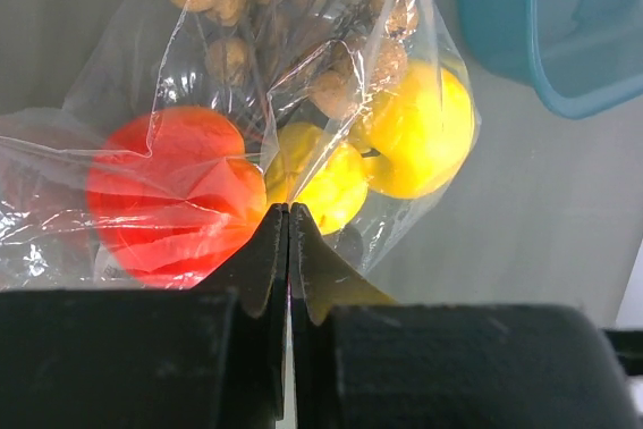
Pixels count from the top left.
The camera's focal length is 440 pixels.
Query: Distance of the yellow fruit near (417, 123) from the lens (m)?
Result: 0.214 m
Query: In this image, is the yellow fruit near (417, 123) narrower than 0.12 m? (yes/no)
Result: yes
